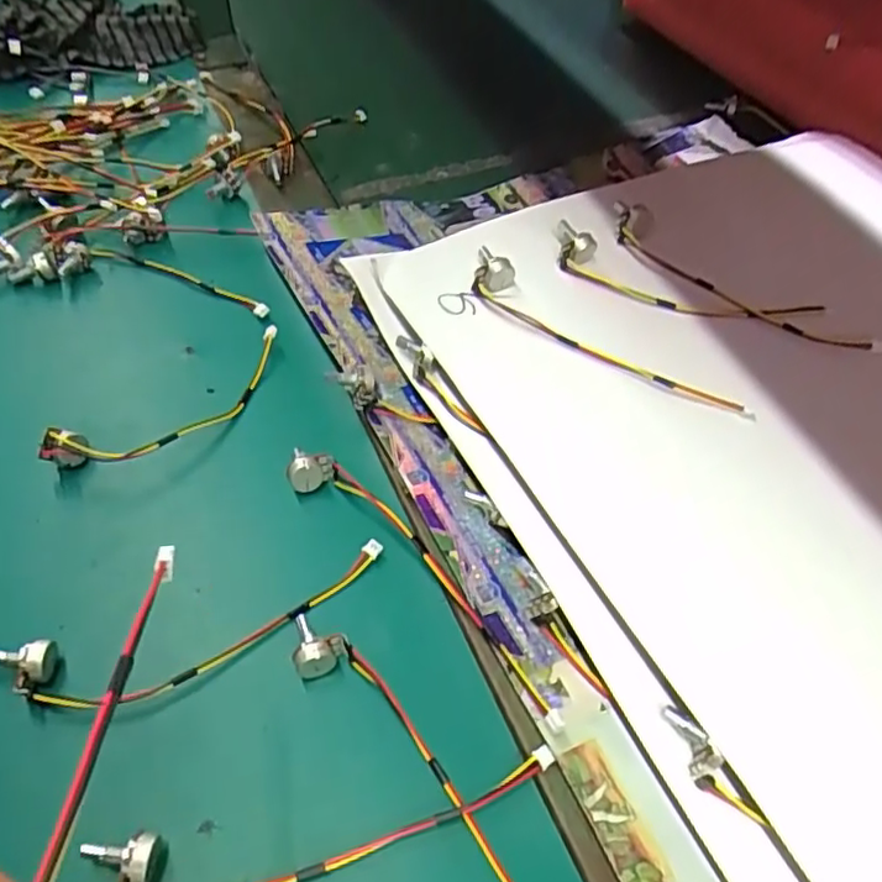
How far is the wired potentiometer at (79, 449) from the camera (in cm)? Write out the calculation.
Opposite edges: (37, 456), (272, 347)
Actual span ≈ 13.1 cm
Span in pixels = √((272 − 37)² + (456 − 347)²) = 259 px
Focal length ≈ 720 px
Distance from the camera = focal length × actual span ÷ span in pixels = 720 × 13.1 ÷ 259 = 36.4 cm
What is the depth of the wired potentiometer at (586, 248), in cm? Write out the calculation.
Opposite edges: (558, 224), (825, 312)
Actual span ≈ 15.0 cm
Span in pixels = √((825 − 558)² + (312 − 224)²) = 281 px
Distance from the camera = focal length × actual span ÷ span in pixels = 720 × 15.0 ÷ 281 = 38.4 cm
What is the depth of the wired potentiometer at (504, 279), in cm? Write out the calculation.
Opposite edges: (480, 249), (751, 417)
Actual span ≈ 16.0 cm
Span in pixels = √((751 − 480)² + (417 − 249)²) = 319 px
Distance from the camera = focal length × actual span ÷ span in pixels = 720 × 16.0 ÷ 319 = 36.1 cm
